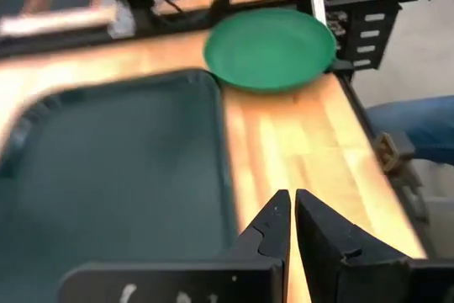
**From the fingertips, how far forward (along the gripper axis) is the tray located at (115,194)?
A: 153.9 centimetres
B: 24.8 centimetres
C: 83.8 centimetres
D: 45.6 centimetres**
B: 24.8 centimetres

**distance left right from fingers to the tray located at (115,194)?
A: left 23.0 centimetres
B: right 23.0 centimetres**
A: left 23.0 centimetres

